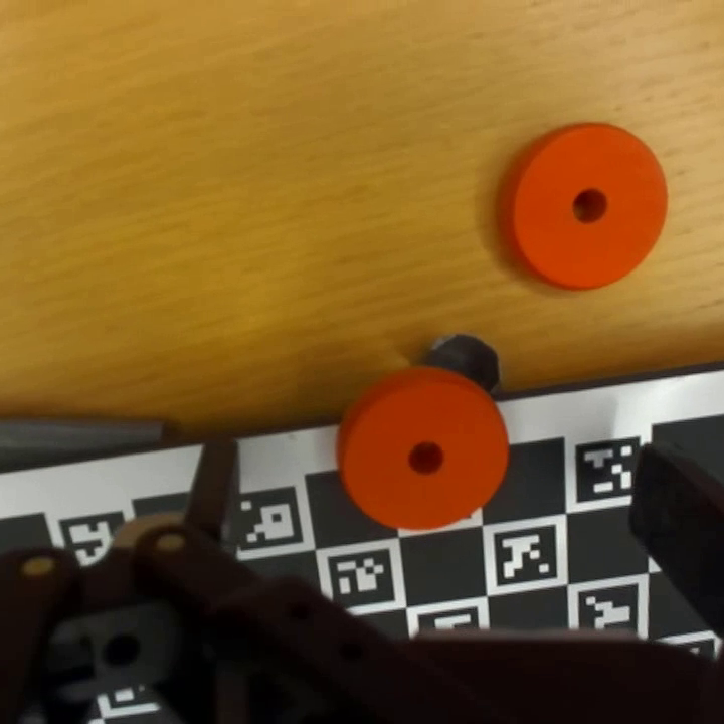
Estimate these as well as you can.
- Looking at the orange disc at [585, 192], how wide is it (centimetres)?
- 3.7 cm.
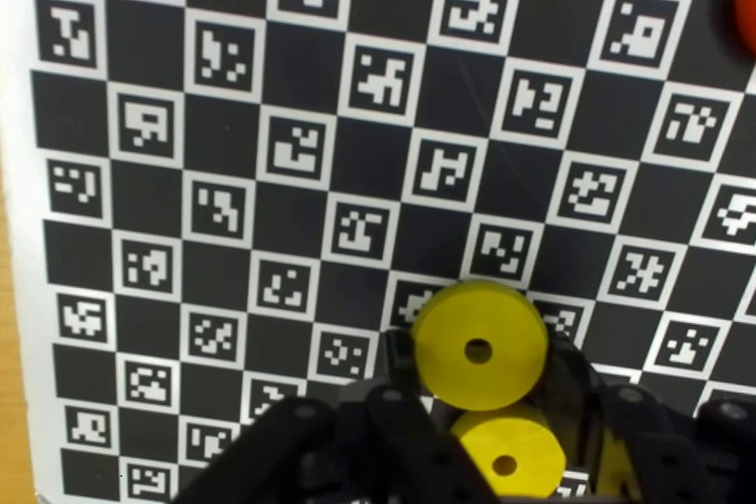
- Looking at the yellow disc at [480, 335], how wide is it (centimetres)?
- 3.5 cm.
